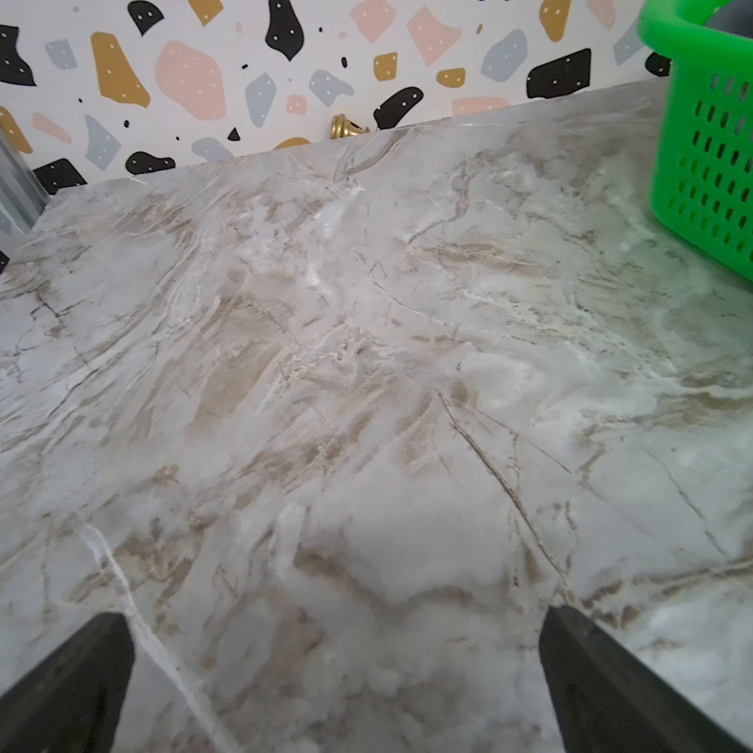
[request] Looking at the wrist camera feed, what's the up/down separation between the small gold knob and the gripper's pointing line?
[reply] Up 11.3 centimeters
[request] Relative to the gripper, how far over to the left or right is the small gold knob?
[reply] Right 0.4 centimeters
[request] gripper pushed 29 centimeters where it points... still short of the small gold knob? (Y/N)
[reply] Y
